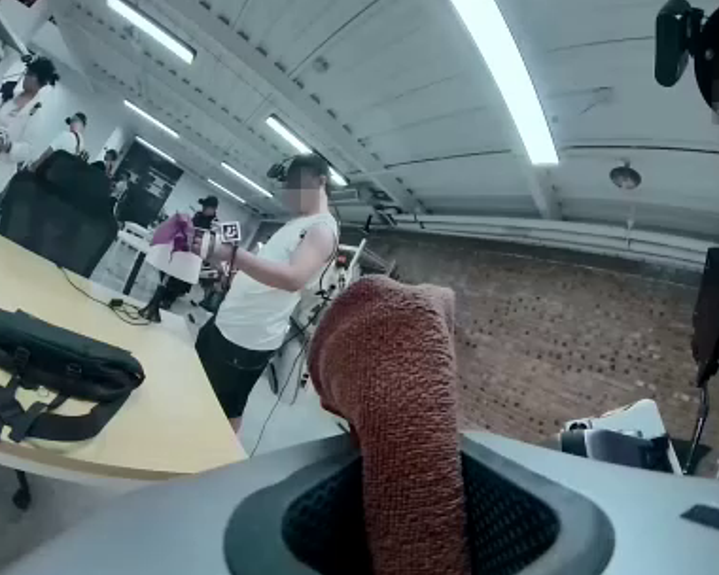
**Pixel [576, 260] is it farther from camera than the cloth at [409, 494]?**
yes

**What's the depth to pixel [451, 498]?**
The distance between the lens and pixel [451, 498] is 69 millimeters.

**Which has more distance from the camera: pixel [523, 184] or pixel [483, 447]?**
Of the two, pixel [483, 447] and pixel [523, 184], the farther is pixel [523, 184].

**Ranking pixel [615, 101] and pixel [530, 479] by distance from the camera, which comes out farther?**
As for pixel [615, 101] and pixel [530, 479], the farther away is pixel [615, 101].

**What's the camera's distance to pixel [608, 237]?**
From where the picture was taken, pixel [608, 237] is about 1835 millimeters away.

